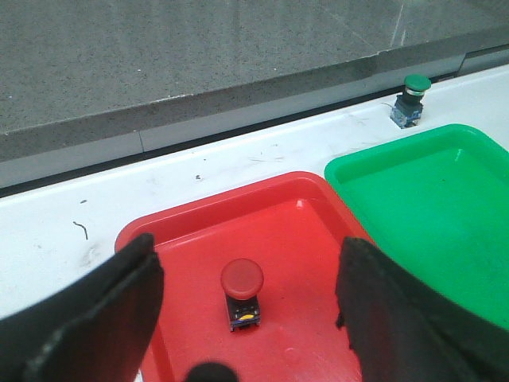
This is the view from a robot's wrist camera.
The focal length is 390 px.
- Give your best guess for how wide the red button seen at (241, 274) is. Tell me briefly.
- Roughly 36 mm.
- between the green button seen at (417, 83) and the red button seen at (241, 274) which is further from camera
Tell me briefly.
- Looks like the green button.
